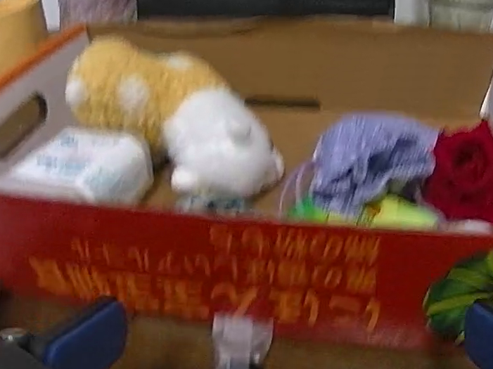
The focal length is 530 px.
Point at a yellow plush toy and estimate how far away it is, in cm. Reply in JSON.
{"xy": [173, 101], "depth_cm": 29.2}
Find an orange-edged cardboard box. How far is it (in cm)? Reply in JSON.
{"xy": [333, 282], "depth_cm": 18.6}
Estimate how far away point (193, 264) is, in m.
0.191
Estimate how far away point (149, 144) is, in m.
0.294
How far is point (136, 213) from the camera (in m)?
0.180
